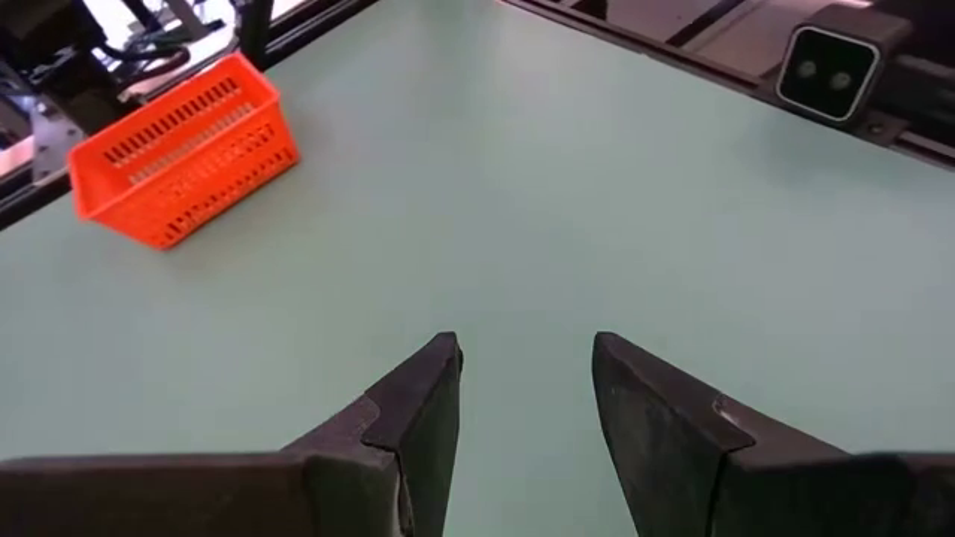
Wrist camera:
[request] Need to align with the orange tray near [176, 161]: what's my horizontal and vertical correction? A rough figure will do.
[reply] left by 209mm and up by 17mm
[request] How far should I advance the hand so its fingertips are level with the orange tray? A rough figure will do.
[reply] 219mm
